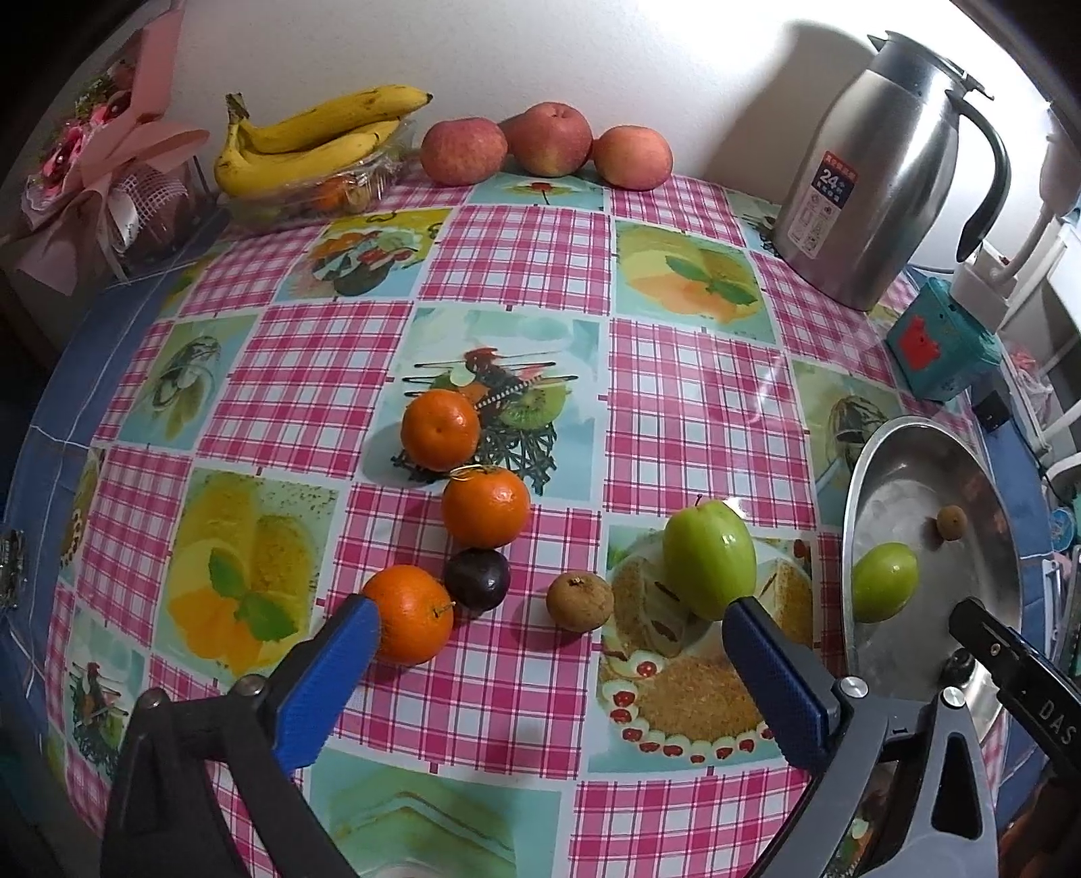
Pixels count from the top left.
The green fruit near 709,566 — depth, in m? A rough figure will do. 0.15 m
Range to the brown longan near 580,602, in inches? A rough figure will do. 6 in
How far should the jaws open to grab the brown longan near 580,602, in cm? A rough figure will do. 3 cm
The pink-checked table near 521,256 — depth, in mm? 254 mm
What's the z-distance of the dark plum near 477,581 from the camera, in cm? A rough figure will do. 16 cm
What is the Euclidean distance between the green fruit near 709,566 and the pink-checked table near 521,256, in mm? 227 mm
